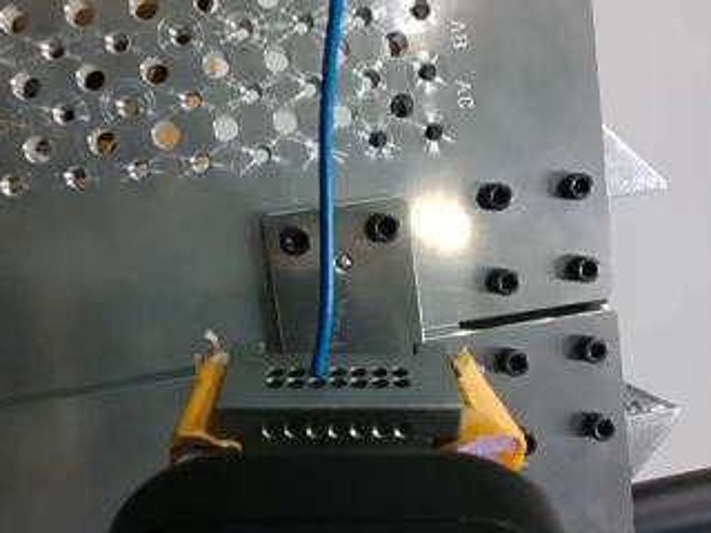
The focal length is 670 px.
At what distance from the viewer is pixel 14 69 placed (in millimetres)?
209

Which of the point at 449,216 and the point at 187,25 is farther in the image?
the point at 449,216

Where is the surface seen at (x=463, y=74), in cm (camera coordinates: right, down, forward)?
(3.7, -6.6, 23.4)

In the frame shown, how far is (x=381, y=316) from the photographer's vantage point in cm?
23.1

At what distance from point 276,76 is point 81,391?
0.406 ft

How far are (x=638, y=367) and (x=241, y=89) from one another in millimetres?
207

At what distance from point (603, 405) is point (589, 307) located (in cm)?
3.7

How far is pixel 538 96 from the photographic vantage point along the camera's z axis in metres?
0.24

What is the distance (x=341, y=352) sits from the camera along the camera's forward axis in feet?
0.76

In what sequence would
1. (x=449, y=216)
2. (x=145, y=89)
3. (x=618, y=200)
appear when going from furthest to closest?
1. (x=618, y=200)
2. (x=449, y=216)
3. (x=145, y=89)

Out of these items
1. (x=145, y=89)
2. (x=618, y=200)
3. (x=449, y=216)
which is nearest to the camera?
(x=145, y=89)

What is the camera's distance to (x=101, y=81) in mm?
215

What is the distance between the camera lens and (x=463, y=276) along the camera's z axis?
0.24 meters

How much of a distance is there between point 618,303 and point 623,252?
0.072 ft

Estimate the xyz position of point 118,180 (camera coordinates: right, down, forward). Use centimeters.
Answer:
(-7.7, -2.8, 21.7)

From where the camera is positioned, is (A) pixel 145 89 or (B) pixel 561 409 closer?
(A) pixel 145 89

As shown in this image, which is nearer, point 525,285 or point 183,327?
point 183,327

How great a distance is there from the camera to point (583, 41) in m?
0.24

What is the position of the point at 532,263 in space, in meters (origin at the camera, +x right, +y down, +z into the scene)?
(0.064, -0.001, 0.244)

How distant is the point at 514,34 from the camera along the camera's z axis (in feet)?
0.78

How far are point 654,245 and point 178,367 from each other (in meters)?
0.20

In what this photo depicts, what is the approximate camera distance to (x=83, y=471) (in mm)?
222

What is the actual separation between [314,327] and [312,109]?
0.241 feet
